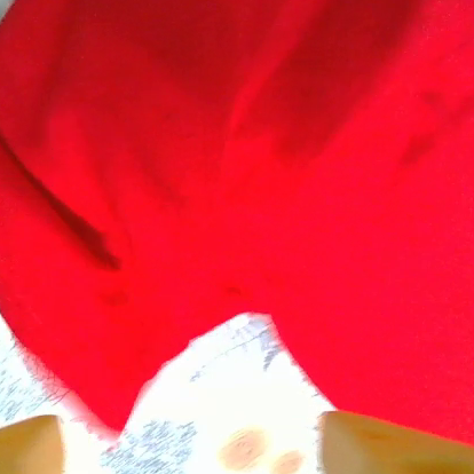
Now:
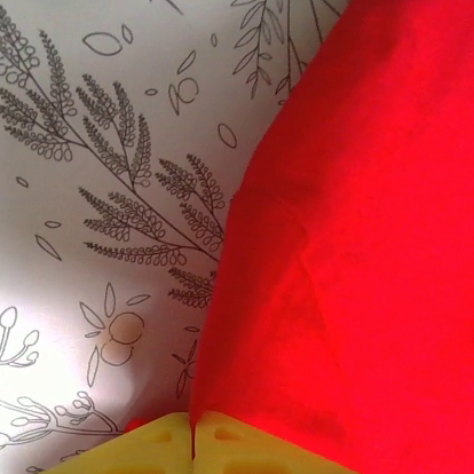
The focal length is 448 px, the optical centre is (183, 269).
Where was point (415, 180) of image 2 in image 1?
out of view
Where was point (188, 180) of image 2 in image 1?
out of view
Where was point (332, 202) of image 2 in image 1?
out of view
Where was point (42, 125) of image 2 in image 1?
out of view
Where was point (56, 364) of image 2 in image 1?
out of view
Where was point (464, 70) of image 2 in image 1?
out of view
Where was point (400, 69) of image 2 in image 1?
out of view
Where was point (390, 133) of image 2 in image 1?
out of view
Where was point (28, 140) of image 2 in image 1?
out of view
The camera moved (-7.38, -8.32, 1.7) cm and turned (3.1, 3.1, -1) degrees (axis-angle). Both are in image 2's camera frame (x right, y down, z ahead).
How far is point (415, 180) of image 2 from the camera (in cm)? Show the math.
Match in image 1: out of view, so can't triangulate
Depth ≈ 14.1 cm
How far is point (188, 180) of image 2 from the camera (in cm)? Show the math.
Match in image 1: out of view, so can't triangulate
Depth ≈ 12.2 cm
